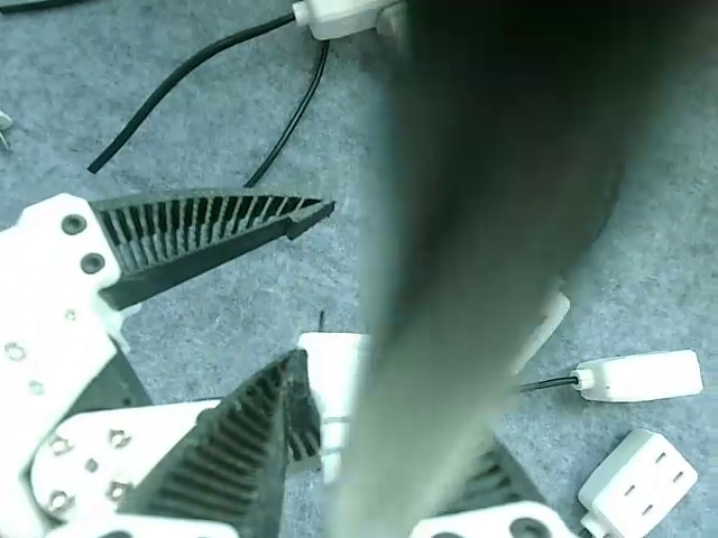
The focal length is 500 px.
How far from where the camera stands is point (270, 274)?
253 millimetres

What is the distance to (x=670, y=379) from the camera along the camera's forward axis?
24.2 centimetres

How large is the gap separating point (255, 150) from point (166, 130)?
0.045 metres

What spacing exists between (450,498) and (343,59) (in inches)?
9.67

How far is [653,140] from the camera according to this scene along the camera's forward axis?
0.960ft

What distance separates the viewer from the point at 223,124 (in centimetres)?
26.1

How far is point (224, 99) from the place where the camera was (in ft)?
0.865

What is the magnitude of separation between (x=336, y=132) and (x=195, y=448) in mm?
208

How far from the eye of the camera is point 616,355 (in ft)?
0.889

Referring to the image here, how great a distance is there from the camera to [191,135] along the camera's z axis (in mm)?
259

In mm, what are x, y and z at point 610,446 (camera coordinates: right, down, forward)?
(124, 92, 263)

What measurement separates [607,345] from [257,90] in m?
0.230

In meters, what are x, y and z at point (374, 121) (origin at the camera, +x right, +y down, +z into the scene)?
(0.002, -0.079, 0.272)

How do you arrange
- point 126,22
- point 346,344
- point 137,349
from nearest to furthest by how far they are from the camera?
point 346,344 < point 137,349 < point 126,22

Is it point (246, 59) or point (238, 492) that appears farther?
point (246, 59)

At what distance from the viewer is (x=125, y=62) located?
260 mm

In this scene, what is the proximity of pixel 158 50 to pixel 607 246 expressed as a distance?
260mm

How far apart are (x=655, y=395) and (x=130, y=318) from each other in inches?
9.91

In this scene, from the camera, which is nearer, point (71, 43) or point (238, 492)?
point (238, 492)

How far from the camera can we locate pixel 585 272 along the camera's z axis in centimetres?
27.5

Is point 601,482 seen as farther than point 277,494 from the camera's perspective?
Yes

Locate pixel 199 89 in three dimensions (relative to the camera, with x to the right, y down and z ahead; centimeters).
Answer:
(-8.8, -9.3, 26.3)

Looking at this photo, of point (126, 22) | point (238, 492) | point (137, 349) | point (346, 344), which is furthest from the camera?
point (126, 22)
